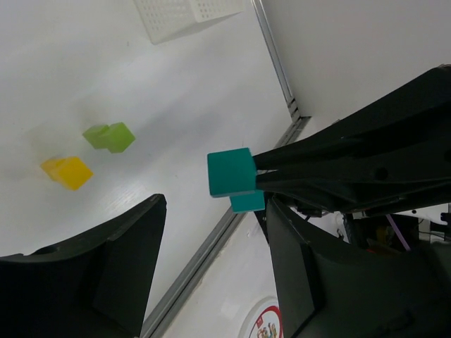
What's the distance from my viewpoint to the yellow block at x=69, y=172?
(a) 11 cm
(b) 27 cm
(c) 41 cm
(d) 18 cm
(b) 27 cm

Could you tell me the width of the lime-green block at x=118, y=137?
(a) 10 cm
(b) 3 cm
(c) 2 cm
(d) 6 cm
(b) 3 cm

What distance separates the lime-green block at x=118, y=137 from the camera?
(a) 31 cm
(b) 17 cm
(a) 31 cm

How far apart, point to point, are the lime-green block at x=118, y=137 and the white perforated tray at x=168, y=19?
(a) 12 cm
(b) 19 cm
(b) 19 cm

